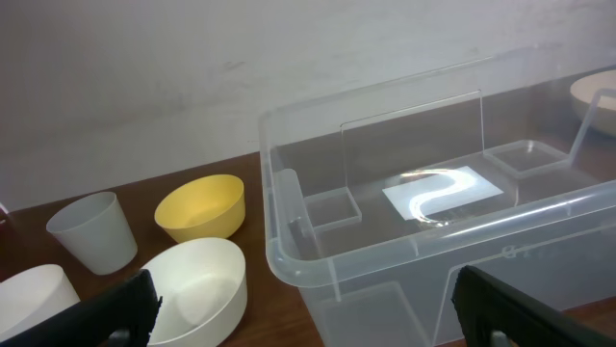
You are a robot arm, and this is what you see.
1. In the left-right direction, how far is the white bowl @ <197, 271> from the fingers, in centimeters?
12.1 centimeters to the left
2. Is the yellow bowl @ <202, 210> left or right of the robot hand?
Left
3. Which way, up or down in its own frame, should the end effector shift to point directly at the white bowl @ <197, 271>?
Down
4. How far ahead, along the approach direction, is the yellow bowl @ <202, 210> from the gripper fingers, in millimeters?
307 millimeters
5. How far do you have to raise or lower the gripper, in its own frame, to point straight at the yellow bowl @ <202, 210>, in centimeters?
17.1 centimeters down
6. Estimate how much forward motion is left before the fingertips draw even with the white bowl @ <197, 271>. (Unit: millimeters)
187 millimeters
